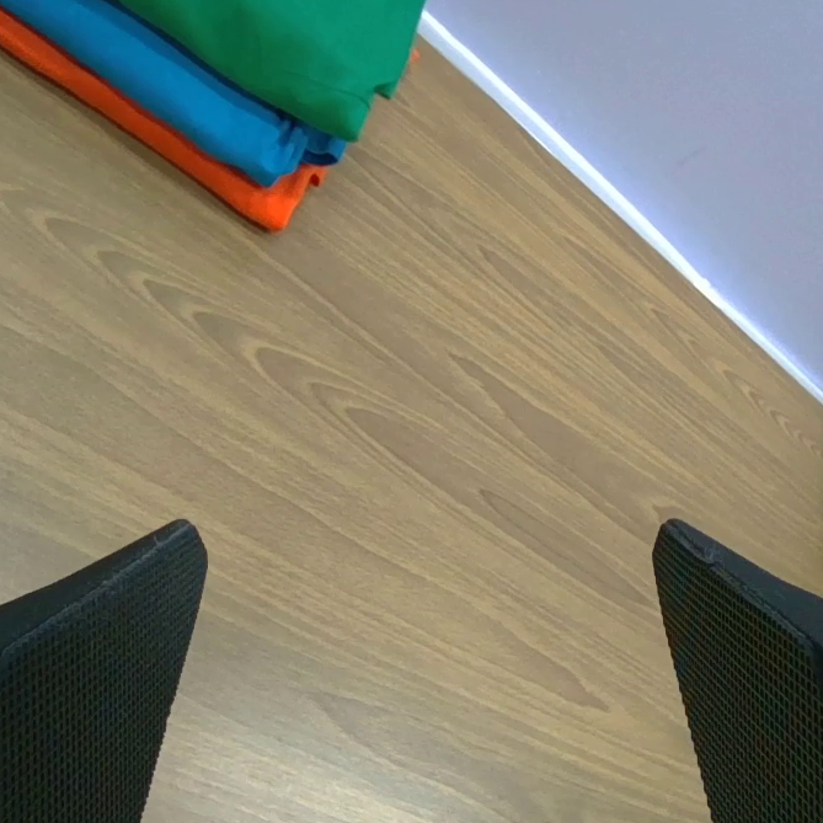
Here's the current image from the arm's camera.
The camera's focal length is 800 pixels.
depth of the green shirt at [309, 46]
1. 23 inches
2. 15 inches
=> 2. 15 inches
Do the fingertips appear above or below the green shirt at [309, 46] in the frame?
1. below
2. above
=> 1. below
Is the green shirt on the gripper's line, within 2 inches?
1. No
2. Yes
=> 1. No
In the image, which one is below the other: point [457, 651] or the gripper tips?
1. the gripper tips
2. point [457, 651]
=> 2. point [457, 651]
